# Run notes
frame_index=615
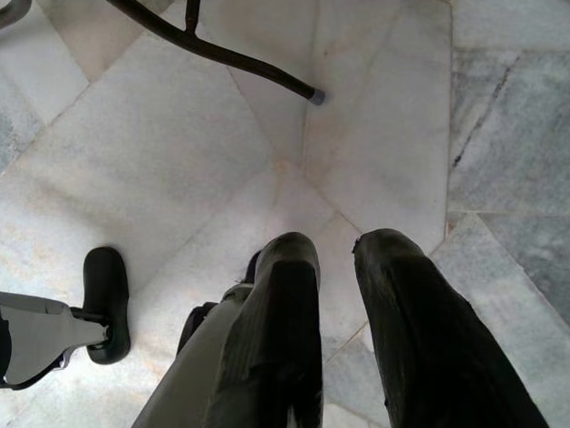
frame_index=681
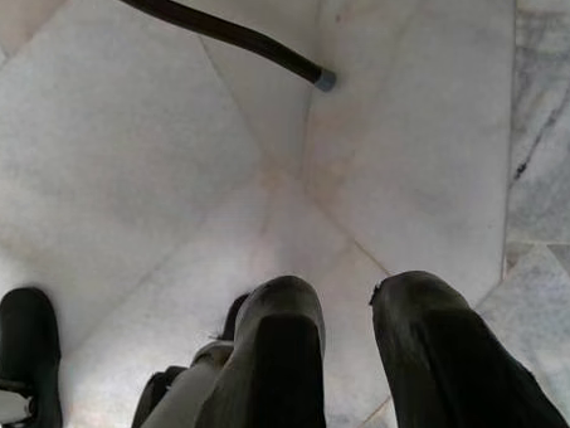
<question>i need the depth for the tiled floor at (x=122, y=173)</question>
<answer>24.8 in</answer>
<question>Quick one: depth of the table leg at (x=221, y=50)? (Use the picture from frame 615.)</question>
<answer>20.6 in</answer>
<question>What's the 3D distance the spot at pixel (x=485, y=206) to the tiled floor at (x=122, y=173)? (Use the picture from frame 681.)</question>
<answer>17.7 in</answer>
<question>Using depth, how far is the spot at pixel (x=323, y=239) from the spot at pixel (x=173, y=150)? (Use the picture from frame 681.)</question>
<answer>8.5 in</answer>
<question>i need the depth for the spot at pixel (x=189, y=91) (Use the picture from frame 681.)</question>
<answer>24.9 in</answer>
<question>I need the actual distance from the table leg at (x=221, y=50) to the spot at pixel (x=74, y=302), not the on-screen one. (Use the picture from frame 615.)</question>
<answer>19.4 in</answer>
